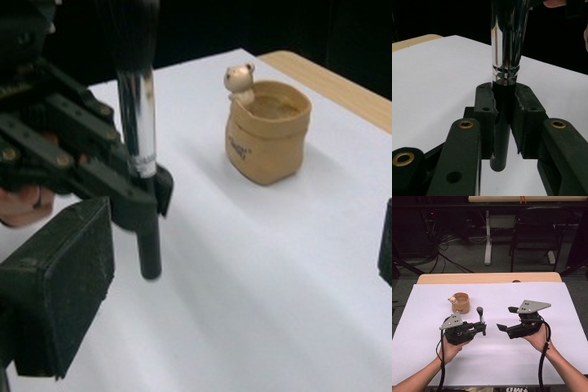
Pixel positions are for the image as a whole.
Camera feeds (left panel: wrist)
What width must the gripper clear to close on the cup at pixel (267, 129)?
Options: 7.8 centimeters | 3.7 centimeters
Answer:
7.8 centimeters
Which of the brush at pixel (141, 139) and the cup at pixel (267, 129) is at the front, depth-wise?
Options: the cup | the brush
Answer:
the brush
